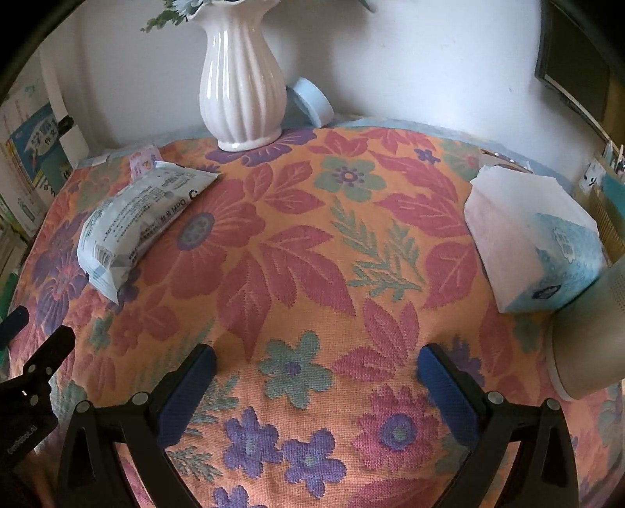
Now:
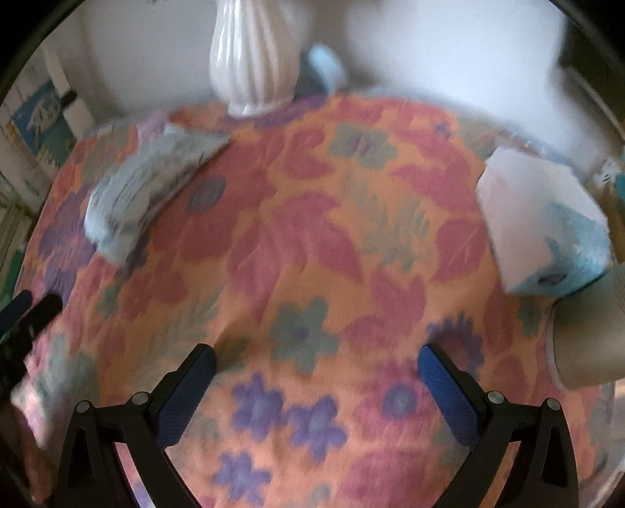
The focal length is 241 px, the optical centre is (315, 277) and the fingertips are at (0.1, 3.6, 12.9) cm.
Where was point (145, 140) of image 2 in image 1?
[137, 173]
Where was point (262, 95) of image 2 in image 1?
[250, 130]
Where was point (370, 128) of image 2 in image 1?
[356, 159]
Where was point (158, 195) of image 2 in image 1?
[148, 229]
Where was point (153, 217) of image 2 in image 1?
[143, 251]
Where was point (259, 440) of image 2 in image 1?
[254, 475]
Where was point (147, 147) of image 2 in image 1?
[139, 180]
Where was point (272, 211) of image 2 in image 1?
[261, 246]
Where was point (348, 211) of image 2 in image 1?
[336, 243]
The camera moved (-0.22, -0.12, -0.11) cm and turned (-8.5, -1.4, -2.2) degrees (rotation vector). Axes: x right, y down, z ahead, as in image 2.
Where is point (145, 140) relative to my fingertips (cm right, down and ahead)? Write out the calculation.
Same point in image 1: (137, 173)
Lens distortion: too large to triangulate
Estimated depth ≈ 16.8 cm
Right of the camera ≈ -17.2 cm
Down from the camera ≈ -13.9 cm
From the fingertips = (right, down, depth) - fingertips = (-17.2, -13.9, 16.8) - (0.1, 3.6, 12.9) = (-17.3, -17.5, 3.9) cm
Between the fingers? no
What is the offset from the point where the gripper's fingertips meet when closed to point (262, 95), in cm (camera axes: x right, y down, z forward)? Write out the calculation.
Same point in image 1: (250, 130)
Lens distortion: too large to triangulate
Estimated depth ≈ 17.4 cm
Right of the camera ≈ -4.9 cm
Down from the camera ≈ -17.0 cm
From the fingertips = (right, down, depth) - fingertips = (-4.9, -17.0, 17.4) - (0.1, 3.6, 12.9) = (-5.0, -20.6, 4.5) cm
Between the fingers? no
